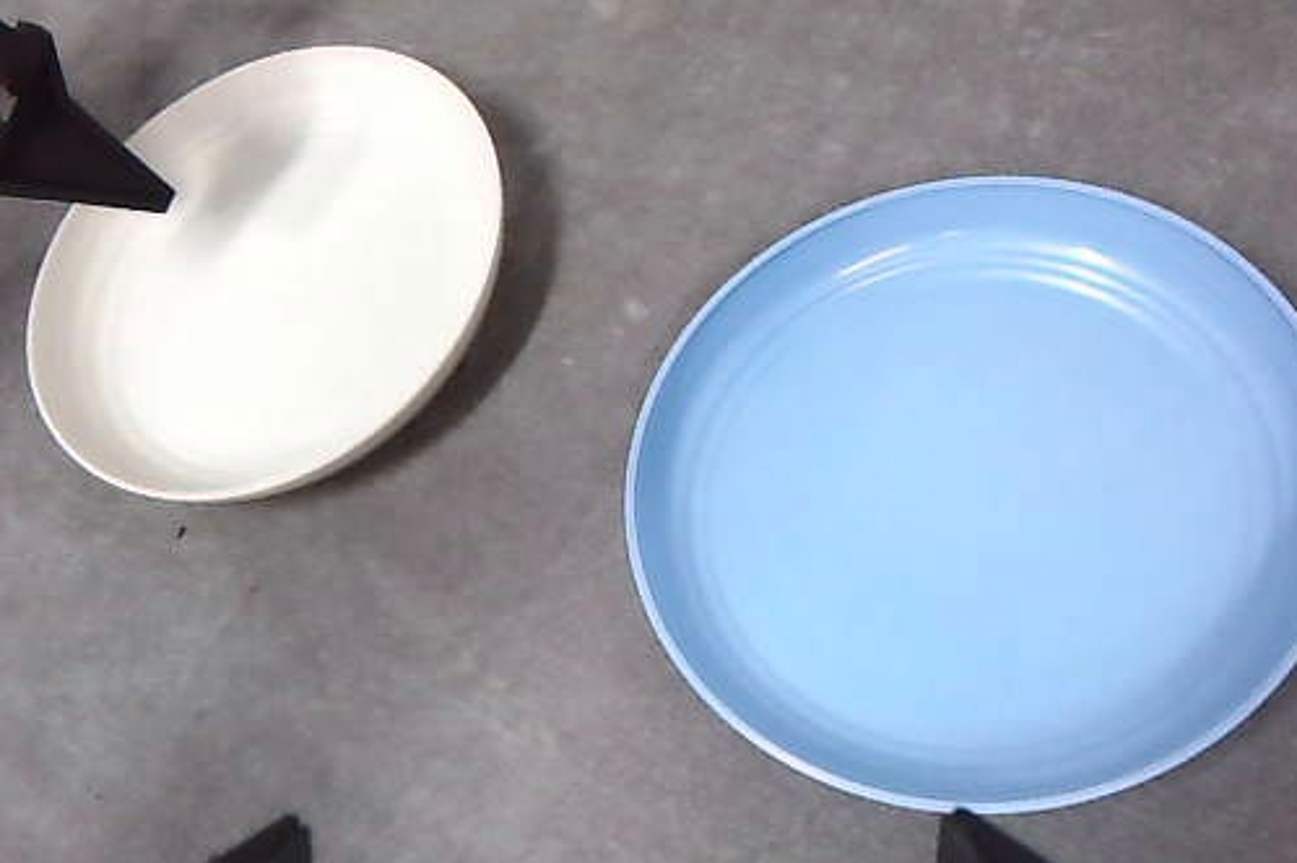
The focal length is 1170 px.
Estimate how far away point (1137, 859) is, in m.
0.31
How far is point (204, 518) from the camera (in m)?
0.44
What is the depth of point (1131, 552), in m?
0.34
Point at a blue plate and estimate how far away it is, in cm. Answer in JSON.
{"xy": [994, 469], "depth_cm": 35.7}
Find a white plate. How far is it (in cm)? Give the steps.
Position in the image: (224, 347)
Opposite edges: (104, 476), (443, 75)
Size in pixels = √((443 - 104)² + (476 - 75)²) = 525 px
Physical size ≈ 19.8 cm
Distance from the camera = focal length × physical size / size in pixels = 1170 × 19.8 / 525 = 44.1 cm
